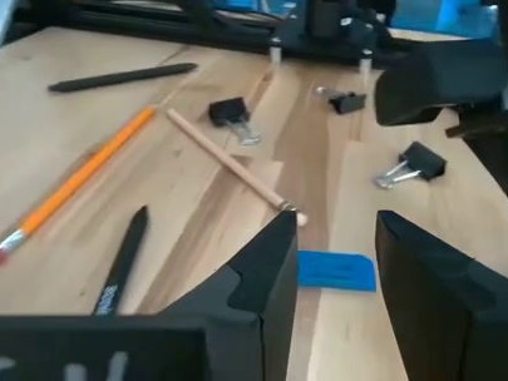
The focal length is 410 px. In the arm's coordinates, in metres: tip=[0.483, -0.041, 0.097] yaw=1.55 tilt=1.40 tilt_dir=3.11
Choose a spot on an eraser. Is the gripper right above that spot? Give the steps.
Eraser: pixel (334, 271)
Going straight down, the gripper lands: below the image
Offset right in the image ≈ 0.012 m
Offset up in the image ≈ 0.074 m
Image right, in the arm's axes = (cos(yaw), sin(yaw)) = (cos(1.55), sin(1.55)) = (0.021, 1.000)
Image up, in the arm's axes = (-sin(yaw), cos(yaw)) = (-1.000, 0.021)
Move = offset right × image right + offset up × image up = 0.012 × (0.021, 1.000) + 0.074 × (-1.000, 0.021) = (-0.074, 0.014) m
Target = tip + move = (0.483, -0.041) + (-0.074, 0.014) = (0.409, -0.027) m
Length of the move = √((-0.074)² + 0.014²) = 0.075 m
Lined up (within 0.02 m)? 0.075 ≥ 0.02, so no
